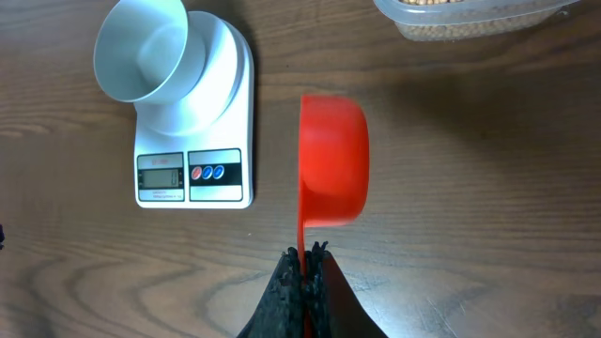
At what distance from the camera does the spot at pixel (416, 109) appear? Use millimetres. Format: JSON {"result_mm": 282}
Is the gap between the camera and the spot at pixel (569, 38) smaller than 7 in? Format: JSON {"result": false}
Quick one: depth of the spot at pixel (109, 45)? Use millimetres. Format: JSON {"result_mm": 323}
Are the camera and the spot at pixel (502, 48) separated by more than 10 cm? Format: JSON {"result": true}
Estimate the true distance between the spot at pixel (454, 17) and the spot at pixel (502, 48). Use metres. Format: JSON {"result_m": 0.084}
